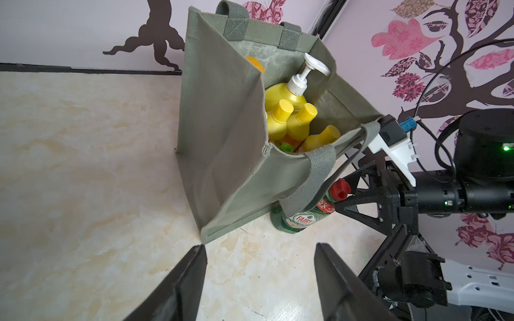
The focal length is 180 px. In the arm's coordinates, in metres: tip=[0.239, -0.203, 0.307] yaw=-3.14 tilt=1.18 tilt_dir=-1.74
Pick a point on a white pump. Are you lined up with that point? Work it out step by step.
White pump: pixel (298, 84)
Where the gripper would land if it went straight down: (192, 291)
Error right in the picture ≈ 0.098 m
Error up in the picture ≈ 0.286 m
Picture right, in the arm's axes = (cos(yaw), sin(yaw)) = (cos(-3.14), sin(-3.14)) = (-1.000, -0.002)
Picture up, in the arm's axes = (-sin(yaw), cos(yaw)) = (0.002, -1.000)
Move = error right × picture right + error up × picture up = 0.098 × (-1.000, -0.002) + 0.286 × (0.002, -1.000) = (-0.097, -0.286) m
Goal = tip + move = (0.239, -0.203) + (-0.097, -0.286) = (0.142, -0.489) m
Distance to move = √((-0.097)² + (-0.286)²) = 0.302 m
Lined up (within 0.02 m)? 0.302 ≥ 0.02, so no
